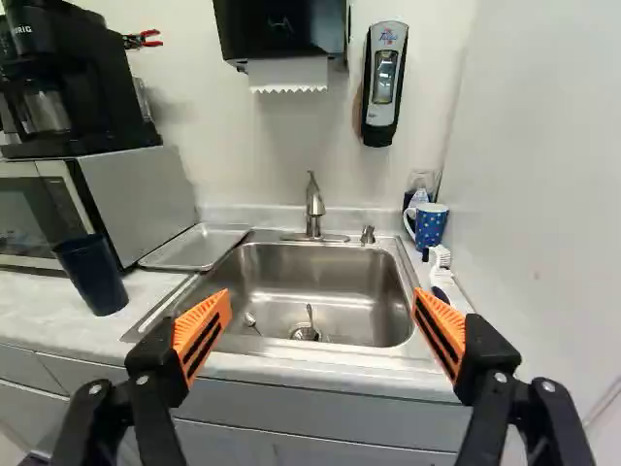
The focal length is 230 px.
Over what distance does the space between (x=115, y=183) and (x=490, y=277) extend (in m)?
0.909

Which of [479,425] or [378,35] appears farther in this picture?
[378,35]

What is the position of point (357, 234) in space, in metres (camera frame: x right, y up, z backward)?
(0.145, 0.030, -0.880)

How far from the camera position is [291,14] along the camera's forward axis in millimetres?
489

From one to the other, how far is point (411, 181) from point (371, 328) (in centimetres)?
52.1

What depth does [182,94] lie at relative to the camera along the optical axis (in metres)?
0.788

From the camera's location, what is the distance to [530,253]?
361 millimetres

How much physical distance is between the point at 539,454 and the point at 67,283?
3.102 ft

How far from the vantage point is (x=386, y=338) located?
64.7 cm

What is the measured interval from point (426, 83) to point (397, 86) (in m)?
0.136

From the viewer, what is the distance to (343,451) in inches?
19.32

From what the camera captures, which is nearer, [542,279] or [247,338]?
[542,279]

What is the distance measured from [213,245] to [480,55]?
93.3 cm

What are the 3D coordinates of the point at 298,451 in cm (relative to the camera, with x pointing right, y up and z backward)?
(-4.7, -47.3, -51.7)

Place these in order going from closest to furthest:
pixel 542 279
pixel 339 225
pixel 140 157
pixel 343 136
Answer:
1. pixel 542 279
2. pixel 140 157
3. pixel 343 136
4. pixel 339 225

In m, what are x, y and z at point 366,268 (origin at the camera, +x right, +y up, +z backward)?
(0.163, -0.090, -0.804)

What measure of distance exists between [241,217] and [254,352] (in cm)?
63.1

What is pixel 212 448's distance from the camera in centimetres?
56.4

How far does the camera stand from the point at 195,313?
144 mm

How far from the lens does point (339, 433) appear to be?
45.6 cm

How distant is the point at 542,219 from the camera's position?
34.0 centimetres

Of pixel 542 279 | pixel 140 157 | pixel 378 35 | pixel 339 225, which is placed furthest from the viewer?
pixel 339 225

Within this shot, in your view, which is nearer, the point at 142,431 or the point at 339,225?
the point at 142,431
